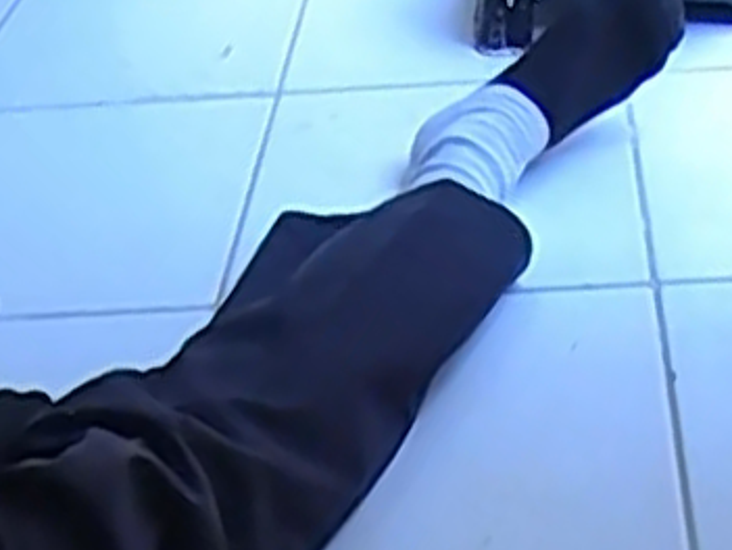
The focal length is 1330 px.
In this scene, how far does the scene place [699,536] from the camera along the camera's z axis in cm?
70.3

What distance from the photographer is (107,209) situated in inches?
46.19

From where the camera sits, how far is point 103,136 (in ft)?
3.87

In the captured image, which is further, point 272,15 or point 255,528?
point 272,15

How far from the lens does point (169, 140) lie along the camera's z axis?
1160 mm

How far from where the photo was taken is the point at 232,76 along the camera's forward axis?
1.21 m

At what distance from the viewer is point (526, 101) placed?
934 mm

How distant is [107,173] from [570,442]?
0.55m

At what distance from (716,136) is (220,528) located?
0.60 m

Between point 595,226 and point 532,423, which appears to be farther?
point 595,226

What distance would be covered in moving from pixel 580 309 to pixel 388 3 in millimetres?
545

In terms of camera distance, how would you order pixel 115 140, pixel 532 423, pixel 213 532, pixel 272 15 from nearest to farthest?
pixel 213 532 < pixel 532 423 < pixel 115 140 < pixel 272 15

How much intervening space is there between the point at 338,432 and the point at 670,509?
0.19 metres

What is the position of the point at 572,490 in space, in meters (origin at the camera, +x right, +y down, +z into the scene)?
(0.118, 0.124, 0.757)

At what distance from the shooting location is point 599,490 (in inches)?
29.52

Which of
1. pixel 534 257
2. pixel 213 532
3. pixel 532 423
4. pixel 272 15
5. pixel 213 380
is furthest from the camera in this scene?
pixel 272 15

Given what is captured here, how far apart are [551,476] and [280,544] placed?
0.573 feet

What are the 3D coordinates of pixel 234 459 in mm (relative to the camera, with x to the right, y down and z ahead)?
(-63, 90, 664)

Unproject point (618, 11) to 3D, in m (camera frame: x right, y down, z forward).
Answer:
(0.189, -0.198, 0.985)

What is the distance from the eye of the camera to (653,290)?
34.39 inches

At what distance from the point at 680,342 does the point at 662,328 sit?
0.058 feet

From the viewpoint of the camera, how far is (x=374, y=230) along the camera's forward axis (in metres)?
0.93

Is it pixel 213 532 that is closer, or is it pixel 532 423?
pixel 213 532
